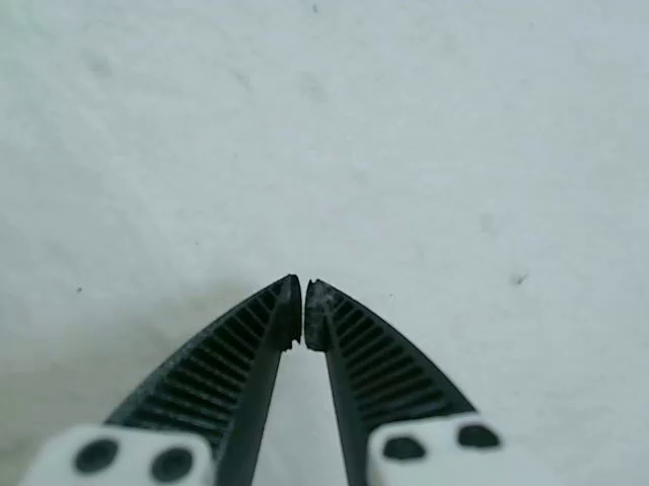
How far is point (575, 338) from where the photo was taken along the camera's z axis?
184mm

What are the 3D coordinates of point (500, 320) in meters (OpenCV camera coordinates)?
(0.070, 0.032, 0.177)

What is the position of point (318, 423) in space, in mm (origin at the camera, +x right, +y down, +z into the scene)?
(0, 63, 154)

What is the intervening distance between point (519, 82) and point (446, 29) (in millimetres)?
36

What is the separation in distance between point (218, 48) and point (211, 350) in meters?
0.103

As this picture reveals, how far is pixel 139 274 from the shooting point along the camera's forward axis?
143mm

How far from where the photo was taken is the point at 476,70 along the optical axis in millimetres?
177

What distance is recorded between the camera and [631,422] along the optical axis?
0.187m

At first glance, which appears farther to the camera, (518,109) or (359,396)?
(518,109)

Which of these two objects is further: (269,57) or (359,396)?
(269,57)

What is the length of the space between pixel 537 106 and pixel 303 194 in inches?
4.07

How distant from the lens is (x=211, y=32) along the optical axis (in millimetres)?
154

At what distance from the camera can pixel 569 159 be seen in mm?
188

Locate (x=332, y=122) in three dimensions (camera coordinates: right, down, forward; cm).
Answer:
(0.5, -4.0, 16.2)

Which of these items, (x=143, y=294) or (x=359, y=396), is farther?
(x=143, y=294)

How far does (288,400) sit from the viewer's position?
152mm

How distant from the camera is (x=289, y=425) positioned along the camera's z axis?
0.498 ft

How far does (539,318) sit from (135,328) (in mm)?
149

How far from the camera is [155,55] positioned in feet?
0.491

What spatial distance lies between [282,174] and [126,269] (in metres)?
0.058

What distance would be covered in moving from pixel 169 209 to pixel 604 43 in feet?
0.622
